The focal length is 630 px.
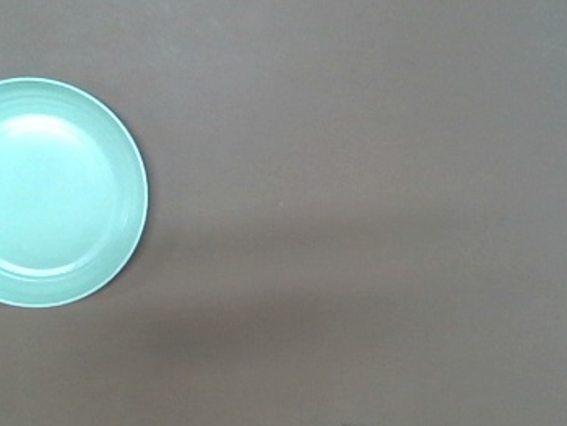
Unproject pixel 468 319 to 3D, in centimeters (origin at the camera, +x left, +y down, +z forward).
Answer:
(-17.0, 9.9, 61.2)

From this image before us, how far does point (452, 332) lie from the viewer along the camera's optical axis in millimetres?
611

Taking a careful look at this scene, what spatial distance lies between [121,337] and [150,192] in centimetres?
13.8

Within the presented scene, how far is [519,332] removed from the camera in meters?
0.620

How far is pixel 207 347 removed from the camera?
581mm

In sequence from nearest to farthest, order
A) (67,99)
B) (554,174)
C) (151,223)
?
1. (67,99)
2. (151,223)
3. (554,174)

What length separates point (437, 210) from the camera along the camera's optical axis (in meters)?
0.592

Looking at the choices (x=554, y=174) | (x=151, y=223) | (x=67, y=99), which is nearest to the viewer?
(x=67, y=99)

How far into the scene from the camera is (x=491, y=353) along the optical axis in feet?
2.032

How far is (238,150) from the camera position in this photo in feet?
1.834

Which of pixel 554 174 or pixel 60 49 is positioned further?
pixel 554 174

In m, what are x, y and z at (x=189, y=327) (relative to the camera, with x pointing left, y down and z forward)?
(0.088, 0.106, 0.576)

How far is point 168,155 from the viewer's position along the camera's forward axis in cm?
55.1

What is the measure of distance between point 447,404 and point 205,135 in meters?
0.342

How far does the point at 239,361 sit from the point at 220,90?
25.0 centimetres

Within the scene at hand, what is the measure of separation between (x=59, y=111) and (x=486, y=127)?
0.379 meters

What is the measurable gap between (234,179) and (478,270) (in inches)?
9.48

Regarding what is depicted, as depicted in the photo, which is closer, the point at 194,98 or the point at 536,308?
the point at 194,98

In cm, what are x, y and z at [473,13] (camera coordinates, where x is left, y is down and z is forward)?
(-16.3, -17.4, 57.1)

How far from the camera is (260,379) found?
59.3 centimetres

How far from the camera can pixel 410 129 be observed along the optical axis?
578 millimetres

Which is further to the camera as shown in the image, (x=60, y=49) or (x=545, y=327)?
(x=545, y=327)

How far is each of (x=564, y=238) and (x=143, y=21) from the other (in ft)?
1.406
